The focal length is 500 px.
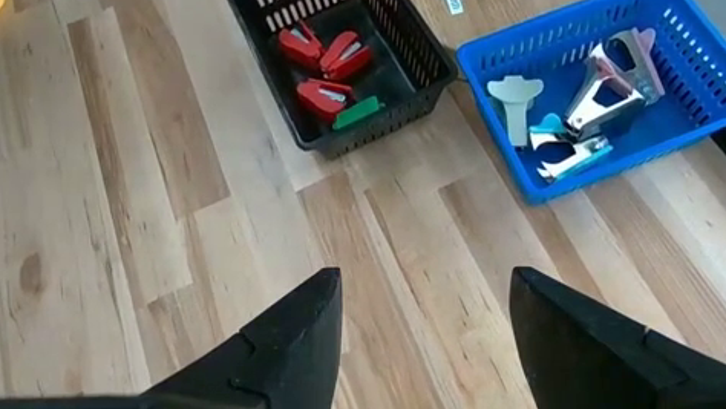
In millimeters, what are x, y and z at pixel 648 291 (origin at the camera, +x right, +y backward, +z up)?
(177, -298, -54)

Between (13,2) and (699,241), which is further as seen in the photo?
(13,2)

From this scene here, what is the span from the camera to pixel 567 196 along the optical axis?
32.7 cm

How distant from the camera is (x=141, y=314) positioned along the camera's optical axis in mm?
343

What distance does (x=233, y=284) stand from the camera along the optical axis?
34.2 centimetres

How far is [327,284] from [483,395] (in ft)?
0.767

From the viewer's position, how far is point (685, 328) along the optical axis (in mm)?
287

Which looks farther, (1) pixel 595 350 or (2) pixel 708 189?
(2) pixel 708 189

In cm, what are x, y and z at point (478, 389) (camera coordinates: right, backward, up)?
(6.9, -29.4, -11.1)

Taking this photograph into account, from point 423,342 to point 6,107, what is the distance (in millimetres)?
396

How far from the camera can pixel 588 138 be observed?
32.6cm

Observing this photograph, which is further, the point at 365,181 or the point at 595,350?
the point at 365,181

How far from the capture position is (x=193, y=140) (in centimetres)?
38.9

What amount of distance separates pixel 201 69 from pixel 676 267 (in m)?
0.379

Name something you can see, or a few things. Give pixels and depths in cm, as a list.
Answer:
- black basket [331,55]: 37.6 cm
- blue bin [622,86]: 32.7 cm

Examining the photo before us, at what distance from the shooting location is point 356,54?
1.227ft

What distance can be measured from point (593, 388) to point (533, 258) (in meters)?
0.257

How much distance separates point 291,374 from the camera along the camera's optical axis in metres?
0.068
